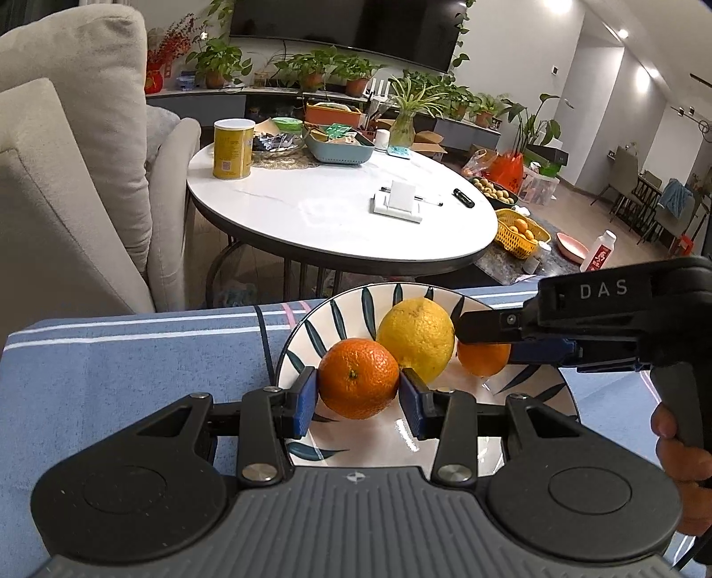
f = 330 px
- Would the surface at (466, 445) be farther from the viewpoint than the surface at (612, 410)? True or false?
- False.
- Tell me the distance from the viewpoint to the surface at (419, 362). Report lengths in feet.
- 0.6 ft.
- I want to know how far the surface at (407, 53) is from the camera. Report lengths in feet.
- 6.4 ft.
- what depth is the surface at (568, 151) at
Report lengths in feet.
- 11.0 ft.
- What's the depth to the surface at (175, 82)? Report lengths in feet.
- 5.1 ft.
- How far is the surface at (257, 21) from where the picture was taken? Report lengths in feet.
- 4.9 ft.
